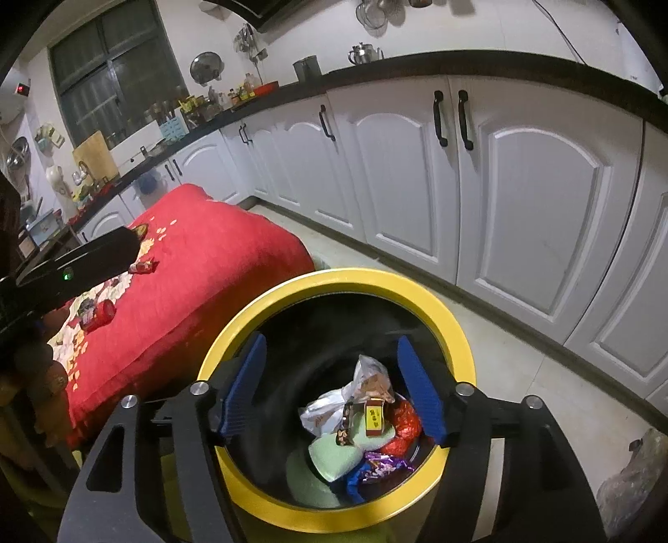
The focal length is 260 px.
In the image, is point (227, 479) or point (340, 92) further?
point (340, 92)

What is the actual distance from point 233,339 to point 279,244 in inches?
5.25

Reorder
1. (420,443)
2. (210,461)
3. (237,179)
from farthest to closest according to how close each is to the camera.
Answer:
(237,179) > (420,443) > (210,461)

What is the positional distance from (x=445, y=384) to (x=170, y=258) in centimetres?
39.8

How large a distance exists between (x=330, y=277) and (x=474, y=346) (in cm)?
60.7

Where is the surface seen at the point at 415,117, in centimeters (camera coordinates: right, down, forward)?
(18.6, -34.9, 47.6)

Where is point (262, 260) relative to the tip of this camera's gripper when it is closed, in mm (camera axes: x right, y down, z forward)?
(-86, -53, 176)

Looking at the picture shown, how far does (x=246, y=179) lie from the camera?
1.70 metres

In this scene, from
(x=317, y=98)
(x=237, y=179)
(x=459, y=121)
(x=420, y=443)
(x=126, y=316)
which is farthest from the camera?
(x=237, y=179)

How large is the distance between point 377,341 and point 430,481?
8.78 inches

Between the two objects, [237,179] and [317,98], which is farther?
[237,179]

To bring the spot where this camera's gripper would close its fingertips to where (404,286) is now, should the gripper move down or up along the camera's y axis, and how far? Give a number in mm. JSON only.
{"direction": "up", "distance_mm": 24}

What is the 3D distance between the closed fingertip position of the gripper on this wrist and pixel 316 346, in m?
0.24

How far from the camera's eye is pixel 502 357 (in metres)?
0.60

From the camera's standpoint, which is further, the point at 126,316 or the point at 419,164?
the point at 419,164

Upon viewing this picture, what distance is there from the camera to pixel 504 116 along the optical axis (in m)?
0.32

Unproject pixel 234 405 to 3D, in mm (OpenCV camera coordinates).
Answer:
(-33, 44, 74)

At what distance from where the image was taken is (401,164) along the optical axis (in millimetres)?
610

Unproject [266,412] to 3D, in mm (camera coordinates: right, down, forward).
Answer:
(-94, 198, 319)

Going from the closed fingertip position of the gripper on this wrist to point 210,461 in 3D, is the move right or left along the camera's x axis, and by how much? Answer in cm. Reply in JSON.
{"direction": "left", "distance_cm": 3.1}

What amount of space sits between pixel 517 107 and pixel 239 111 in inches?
50.30

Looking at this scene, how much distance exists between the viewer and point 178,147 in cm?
133.5

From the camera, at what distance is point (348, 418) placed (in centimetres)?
33.8

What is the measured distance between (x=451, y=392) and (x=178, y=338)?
276 mm

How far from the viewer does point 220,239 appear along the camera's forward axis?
32.9 centimetres

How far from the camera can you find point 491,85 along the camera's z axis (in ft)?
0.96

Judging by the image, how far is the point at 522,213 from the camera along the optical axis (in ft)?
1.35
